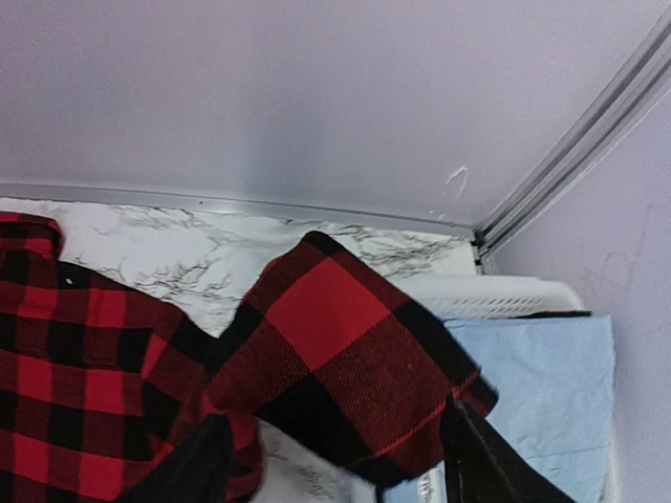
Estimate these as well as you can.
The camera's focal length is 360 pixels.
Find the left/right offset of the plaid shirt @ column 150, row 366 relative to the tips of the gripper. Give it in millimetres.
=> left by 158
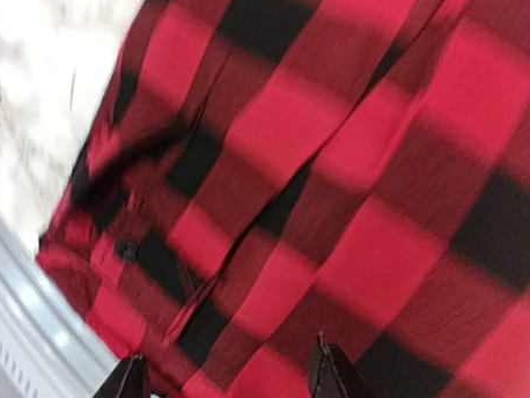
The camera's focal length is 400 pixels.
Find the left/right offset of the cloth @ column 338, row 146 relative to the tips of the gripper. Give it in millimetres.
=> right by 50
